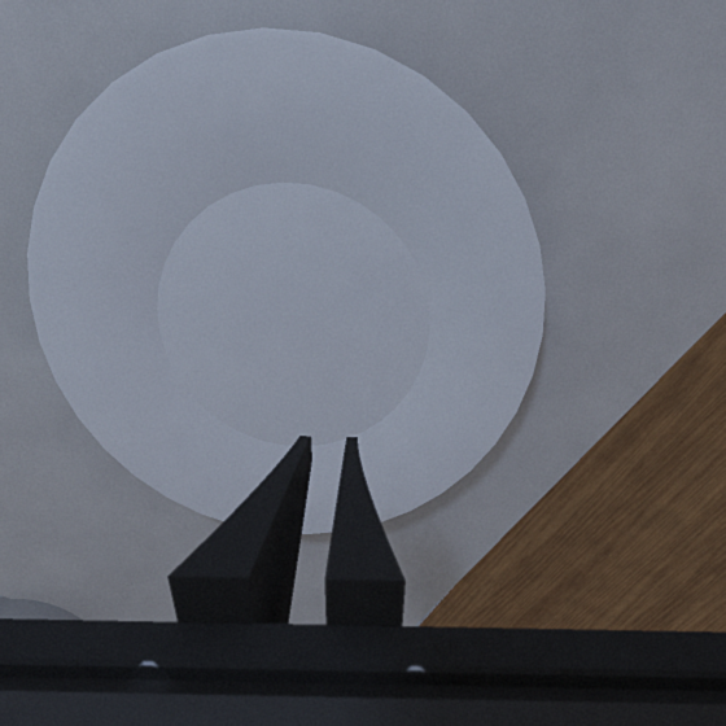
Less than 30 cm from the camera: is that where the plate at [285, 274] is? Yes.
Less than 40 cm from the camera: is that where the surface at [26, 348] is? Yes.
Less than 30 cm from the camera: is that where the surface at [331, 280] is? Yes.
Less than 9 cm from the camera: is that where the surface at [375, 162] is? No.
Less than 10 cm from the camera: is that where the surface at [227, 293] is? No.
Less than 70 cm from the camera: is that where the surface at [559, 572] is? No.
